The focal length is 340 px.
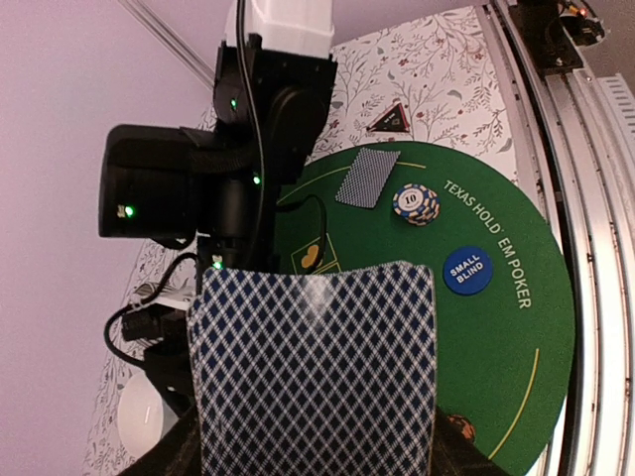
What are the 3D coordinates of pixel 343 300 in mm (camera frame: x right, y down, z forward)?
(6, 15, 74)

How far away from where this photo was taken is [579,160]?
274 mm

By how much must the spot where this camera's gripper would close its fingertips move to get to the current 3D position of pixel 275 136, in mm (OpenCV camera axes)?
(-23, -108, 95)

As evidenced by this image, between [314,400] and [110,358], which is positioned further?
[110,358]

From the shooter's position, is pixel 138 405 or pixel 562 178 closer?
pixel 562 178

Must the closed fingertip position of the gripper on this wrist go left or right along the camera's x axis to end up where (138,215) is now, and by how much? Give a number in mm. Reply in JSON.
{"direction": "left", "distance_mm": 102}

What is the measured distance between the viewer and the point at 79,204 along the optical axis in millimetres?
563

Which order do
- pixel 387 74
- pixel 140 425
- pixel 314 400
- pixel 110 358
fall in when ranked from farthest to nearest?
1. pixel 110 358
2. pixel 387 74
3. pixel 140 425
4. pixel 314 400

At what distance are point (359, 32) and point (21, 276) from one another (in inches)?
32.59

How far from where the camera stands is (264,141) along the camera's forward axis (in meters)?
0.19

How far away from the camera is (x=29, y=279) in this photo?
18.19 inches

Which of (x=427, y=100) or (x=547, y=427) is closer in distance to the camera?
(x=547, y=427)

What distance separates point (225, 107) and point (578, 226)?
0.32 metres

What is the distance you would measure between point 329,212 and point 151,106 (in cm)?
57.5

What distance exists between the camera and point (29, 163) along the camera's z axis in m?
0.47

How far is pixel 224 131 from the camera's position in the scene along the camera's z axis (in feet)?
0.73

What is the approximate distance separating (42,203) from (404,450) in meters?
0.69

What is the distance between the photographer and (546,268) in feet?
0.83

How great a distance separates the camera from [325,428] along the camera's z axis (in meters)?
0.07

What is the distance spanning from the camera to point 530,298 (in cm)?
25.0

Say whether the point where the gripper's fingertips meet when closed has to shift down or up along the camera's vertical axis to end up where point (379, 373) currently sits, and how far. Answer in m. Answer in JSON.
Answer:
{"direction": "up", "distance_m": 0.021}

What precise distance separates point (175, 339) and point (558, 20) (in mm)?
569

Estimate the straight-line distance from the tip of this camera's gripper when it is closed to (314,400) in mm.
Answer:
30

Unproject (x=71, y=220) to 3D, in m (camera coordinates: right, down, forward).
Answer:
(-0.476, -0.025, 0.547)

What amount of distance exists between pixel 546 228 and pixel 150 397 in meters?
0.52

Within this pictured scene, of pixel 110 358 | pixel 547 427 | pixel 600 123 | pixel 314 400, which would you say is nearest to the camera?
pixel 314 400

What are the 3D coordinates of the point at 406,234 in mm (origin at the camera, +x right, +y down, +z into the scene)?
(97, 1, 351)
